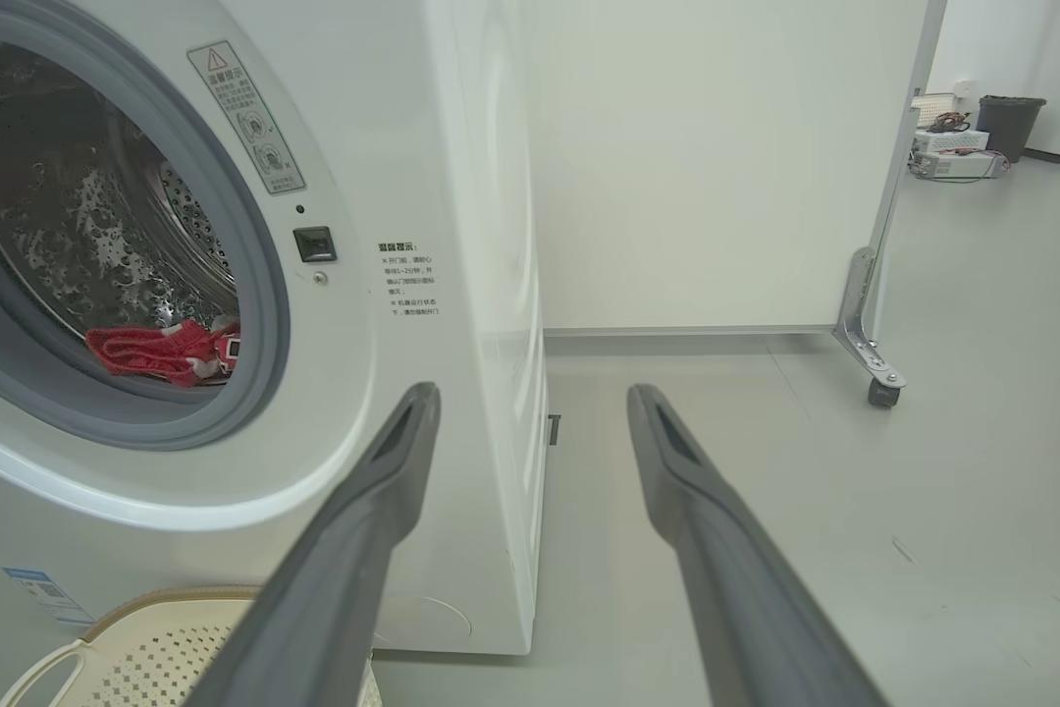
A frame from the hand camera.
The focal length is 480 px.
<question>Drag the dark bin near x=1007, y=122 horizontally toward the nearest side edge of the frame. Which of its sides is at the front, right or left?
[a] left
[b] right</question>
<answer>[b]</answer>
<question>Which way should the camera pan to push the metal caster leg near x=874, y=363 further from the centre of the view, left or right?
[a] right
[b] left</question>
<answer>[b]</answer>
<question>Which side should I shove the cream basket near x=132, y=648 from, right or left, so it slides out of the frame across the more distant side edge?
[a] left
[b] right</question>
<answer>[a]</answer>
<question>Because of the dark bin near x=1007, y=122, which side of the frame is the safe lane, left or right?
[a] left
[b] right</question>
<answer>[a]</answer>
